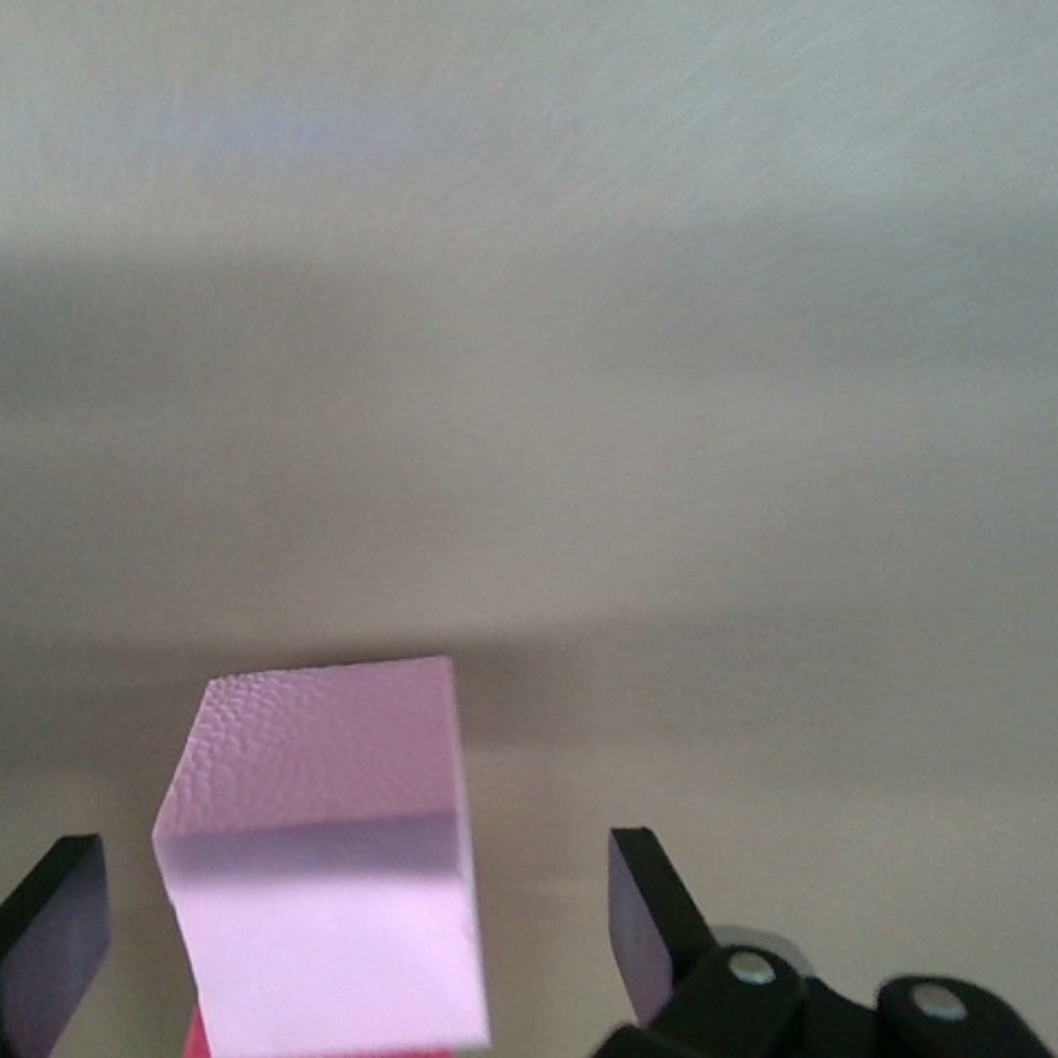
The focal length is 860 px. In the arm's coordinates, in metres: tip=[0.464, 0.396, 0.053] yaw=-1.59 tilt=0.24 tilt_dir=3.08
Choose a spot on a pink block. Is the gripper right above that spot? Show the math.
Pink block: pixel (311, 836)
Where the gripper would land: (361, 843)
Error right in the picture ≈ -0.008 m
Error up in the picture ≈ 0.009 m
Picture right, in the arm's axes = (cos(yaw), sin(yaw)) = (cos(-1.59), sin(-1.59)) = (-0.019, -1.000)
Picture up, in the arm's axes = (-sin(yaw), cos(yaw)) = (1.000, -0.019)
Move = error right × picture right + error up × picture up = -0.008 × (-0.019, -1.000) + 0.009 × (1.000, -0.019) = (0.009, 0.008) m
New position = tip + move = (0.464, 0.396) + (0.009, 0.008) = (0.473, 0.404) m
Length of the move = √(0.009² + 0.008²) = 0.012 m
Lined up (within 0.02 m)? 0.012 < 0.02, so yes
